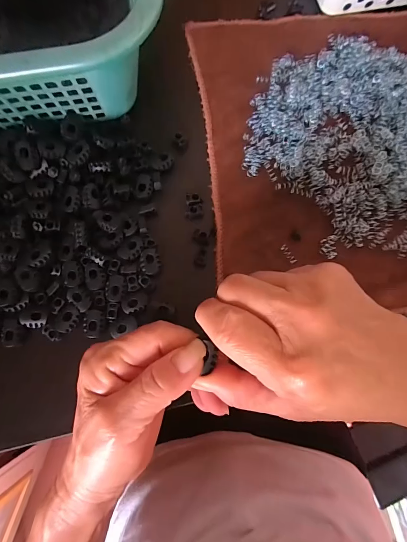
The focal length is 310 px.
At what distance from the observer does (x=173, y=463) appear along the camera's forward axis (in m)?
0.34

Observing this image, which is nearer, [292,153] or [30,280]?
[30,280]

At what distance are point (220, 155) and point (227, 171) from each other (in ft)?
0.05

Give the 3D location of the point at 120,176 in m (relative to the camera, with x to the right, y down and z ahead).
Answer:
(-0.070, -0.080, 0.265)

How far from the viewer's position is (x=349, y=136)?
0.28 m

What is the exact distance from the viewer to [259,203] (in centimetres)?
27.4

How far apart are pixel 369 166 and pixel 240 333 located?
0.21 m

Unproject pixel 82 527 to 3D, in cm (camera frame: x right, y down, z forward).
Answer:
(-7.2, 15.3, 18.6)

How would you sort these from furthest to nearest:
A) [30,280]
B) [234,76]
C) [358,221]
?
[234,76], [358,221], [30,280]

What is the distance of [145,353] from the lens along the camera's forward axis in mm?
180

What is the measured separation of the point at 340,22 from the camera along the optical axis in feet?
1.04

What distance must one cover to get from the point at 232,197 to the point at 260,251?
0.05 metres

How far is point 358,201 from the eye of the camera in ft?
0.89

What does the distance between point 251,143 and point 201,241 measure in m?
0.10

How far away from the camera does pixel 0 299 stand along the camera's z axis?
236mm

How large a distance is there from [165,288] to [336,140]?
20.2 centimetres

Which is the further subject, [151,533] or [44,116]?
[151,533]

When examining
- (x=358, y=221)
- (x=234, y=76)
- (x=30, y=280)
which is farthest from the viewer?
(x=234, y=76)

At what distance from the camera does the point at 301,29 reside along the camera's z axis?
0.31 m

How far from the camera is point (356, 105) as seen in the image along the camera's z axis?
284mm

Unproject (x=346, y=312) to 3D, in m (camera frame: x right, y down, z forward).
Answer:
(0.072, 0.021, 0.159)

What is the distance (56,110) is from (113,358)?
7.99 inches
